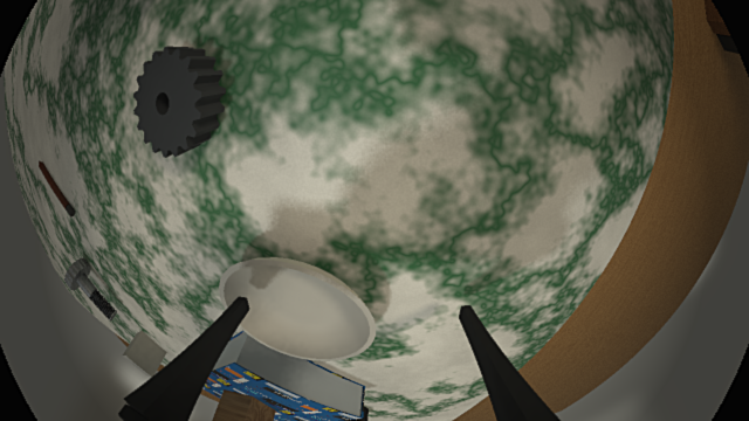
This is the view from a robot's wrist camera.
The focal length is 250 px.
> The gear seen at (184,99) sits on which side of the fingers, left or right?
left
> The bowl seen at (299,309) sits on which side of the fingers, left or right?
left
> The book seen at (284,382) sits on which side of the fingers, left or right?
left
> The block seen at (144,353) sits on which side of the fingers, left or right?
left
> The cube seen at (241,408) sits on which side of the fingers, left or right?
left
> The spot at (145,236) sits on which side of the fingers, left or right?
left
